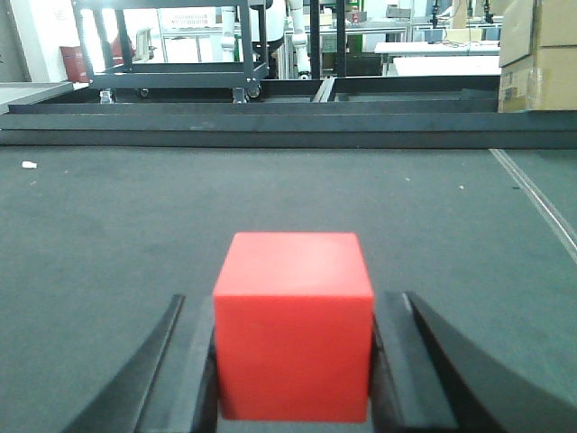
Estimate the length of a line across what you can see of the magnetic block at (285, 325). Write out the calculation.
Actual size ≈ 3.3 cm
Edge pixels: (215, 324), (373, 328)
Size in pixels = √((373 − 215)² + (328 − 324)²) = 158 px
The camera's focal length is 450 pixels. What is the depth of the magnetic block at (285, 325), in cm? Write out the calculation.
Depth = focal length × actual size / size in pixels = 450 × 3.3 / 158 = 9.4 cm
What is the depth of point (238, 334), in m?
0.095
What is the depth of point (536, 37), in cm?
84.9
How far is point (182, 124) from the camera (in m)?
1.023
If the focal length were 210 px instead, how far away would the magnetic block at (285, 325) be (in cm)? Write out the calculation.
Depth = focal length × actual size / size in pixels = 210 × 3.3 / 158 = 4.4 cm
